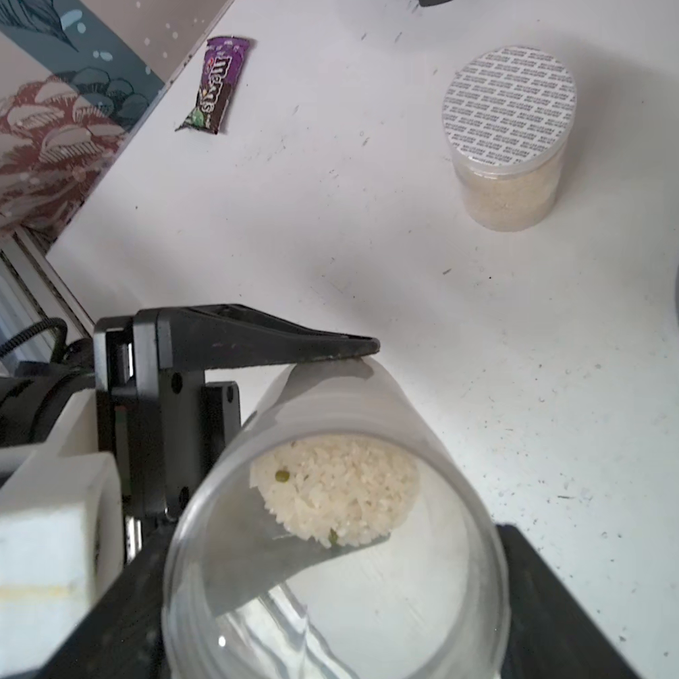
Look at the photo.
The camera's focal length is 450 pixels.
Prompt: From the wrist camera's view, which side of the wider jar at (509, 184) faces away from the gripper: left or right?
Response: right

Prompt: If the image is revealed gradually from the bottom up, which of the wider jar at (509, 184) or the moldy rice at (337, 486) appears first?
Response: the moldy rice

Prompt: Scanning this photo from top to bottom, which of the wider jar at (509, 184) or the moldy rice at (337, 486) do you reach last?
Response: the moldy rice

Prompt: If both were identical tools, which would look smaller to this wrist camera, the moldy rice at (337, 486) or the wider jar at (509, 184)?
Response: the wider jar

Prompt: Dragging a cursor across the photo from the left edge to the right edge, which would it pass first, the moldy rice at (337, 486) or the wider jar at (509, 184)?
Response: the moldy rice

